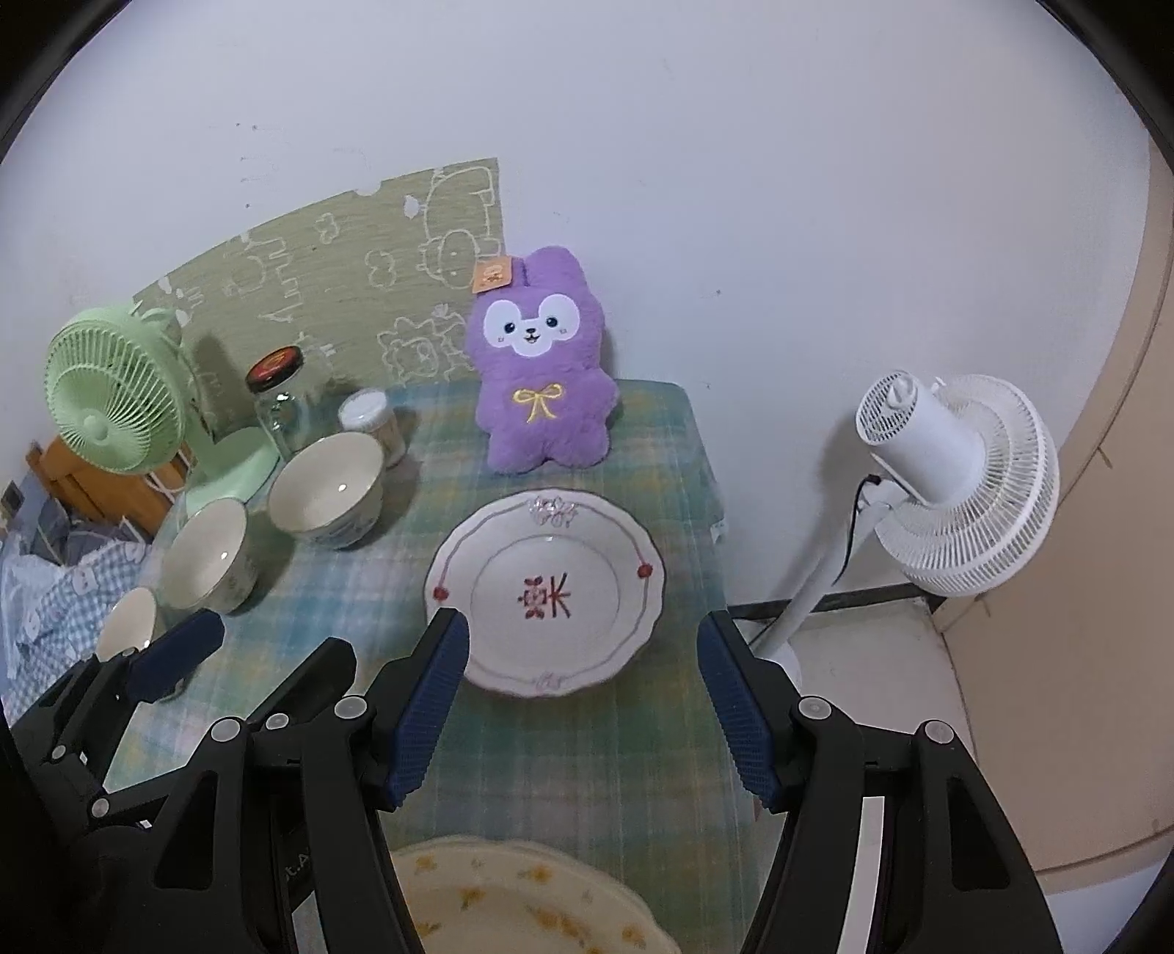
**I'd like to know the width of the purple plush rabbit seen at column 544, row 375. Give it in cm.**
12.0cm

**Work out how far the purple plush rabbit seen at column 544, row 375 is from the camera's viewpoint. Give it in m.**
0.387m

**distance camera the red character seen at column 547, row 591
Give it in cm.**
34.1cm

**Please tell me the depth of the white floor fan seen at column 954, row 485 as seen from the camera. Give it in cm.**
37.6cm

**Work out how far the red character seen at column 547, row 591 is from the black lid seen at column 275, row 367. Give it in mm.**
357mm

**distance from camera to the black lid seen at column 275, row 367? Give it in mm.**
371mm

